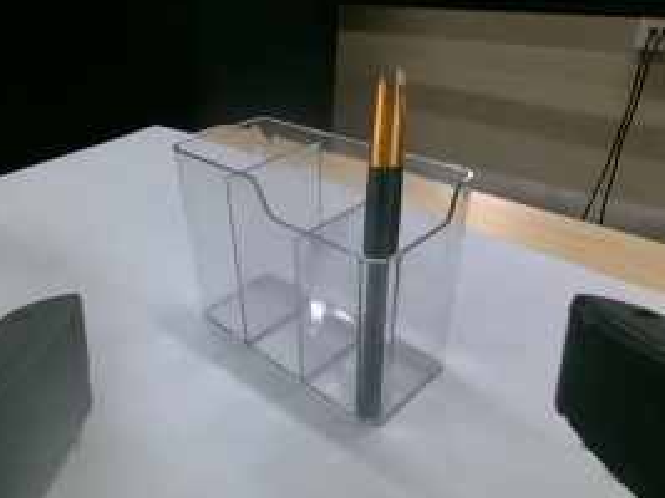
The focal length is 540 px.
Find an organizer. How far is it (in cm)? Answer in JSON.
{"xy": [322, 262], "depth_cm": 20.7}
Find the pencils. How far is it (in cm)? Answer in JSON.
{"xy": [384, 235], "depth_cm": 22.9}
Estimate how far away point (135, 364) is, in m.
0.28
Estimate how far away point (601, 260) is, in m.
0.36
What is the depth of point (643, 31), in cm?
110.7
